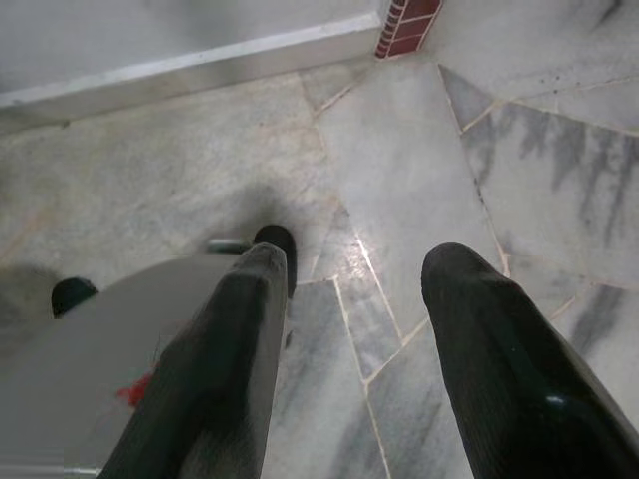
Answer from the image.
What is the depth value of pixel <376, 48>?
62.1 cm.
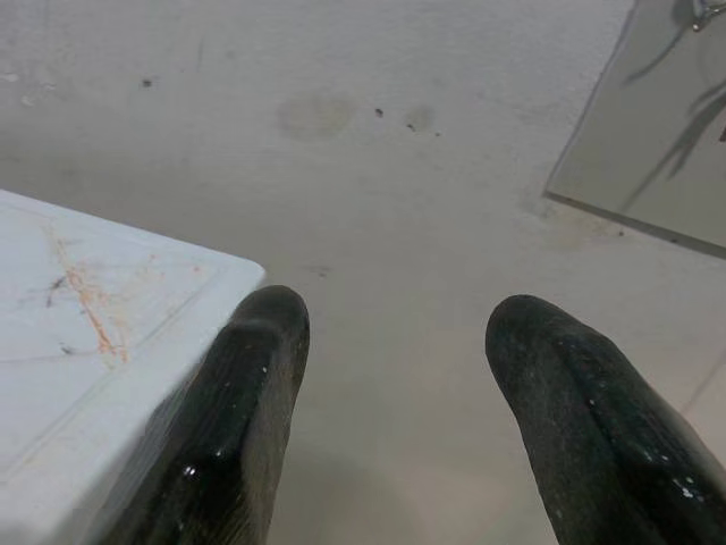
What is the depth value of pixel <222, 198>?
51.1 cm.
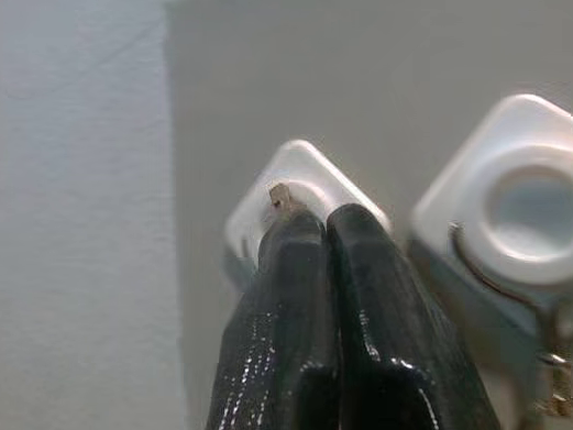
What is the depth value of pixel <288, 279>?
6.7 cm.
